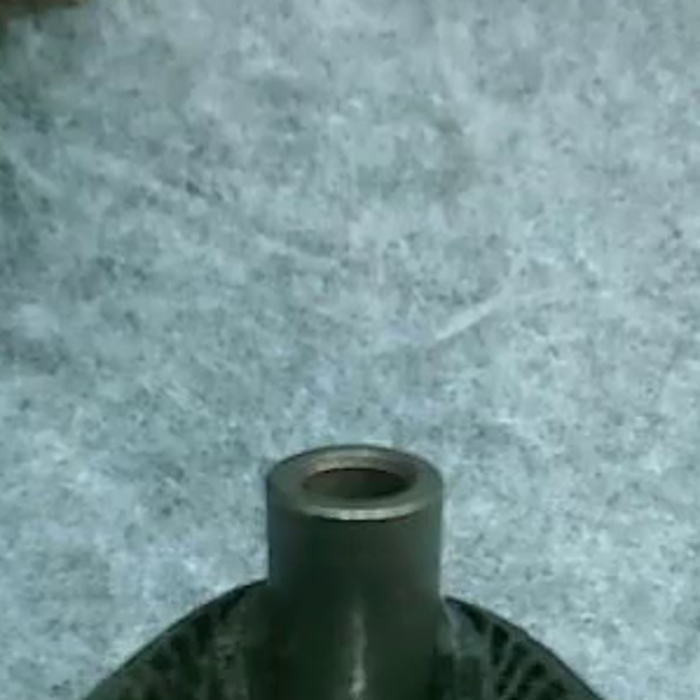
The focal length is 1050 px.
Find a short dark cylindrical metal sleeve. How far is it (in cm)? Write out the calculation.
Position in the image: (352, 511)
Edges: (272, 627), (438, 627)
Size in pixels = 438 - 272 = 166 px
Physical size ~ 1.8 cm
Distance from the camera = focal length * physical size / size in pixels = 1050 * 1.8 / 166 = 11.4 cm
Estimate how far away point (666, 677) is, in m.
0.156
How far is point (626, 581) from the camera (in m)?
0.156
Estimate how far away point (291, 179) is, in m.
0.155
